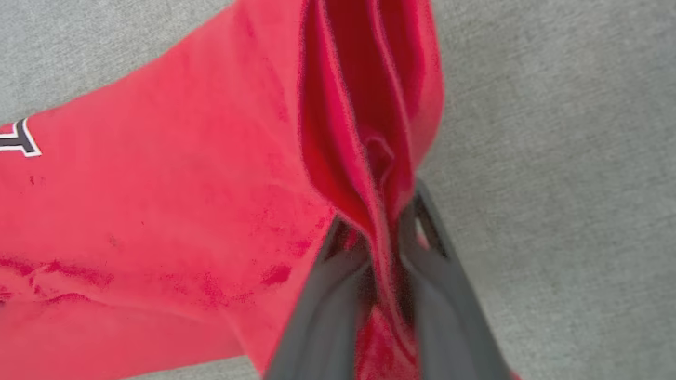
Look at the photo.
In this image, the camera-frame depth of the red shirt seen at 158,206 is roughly 21.7 centimetres.
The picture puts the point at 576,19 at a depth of 15.5 centimetres.
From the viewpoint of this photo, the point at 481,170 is 17.2 centimetres away.
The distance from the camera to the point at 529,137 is 16.5 centimetres.
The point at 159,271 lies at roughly 22.6 centimetres from the camera.
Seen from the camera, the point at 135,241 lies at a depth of 22.7 centimetres.
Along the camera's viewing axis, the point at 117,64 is 23.4 centimetres out.
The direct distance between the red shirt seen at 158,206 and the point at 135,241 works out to 2.4 centimetres.
